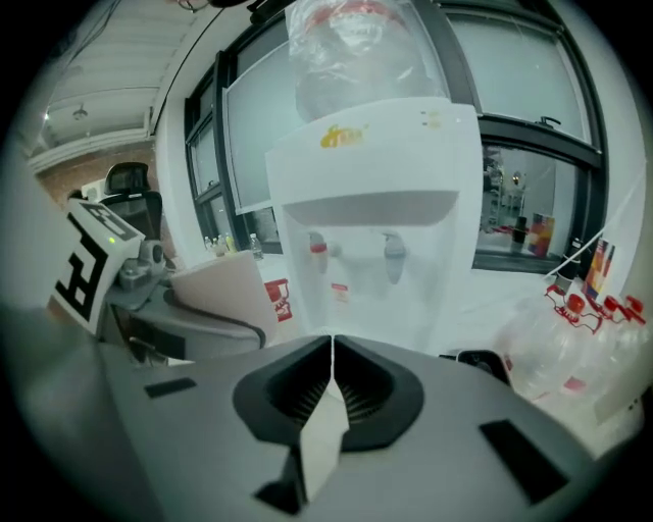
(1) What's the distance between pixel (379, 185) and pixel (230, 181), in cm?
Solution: 146
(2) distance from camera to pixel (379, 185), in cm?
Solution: 15
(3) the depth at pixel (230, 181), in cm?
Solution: 111
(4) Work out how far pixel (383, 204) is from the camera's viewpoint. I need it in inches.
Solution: 7
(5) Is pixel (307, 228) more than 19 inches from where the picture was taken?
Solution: no
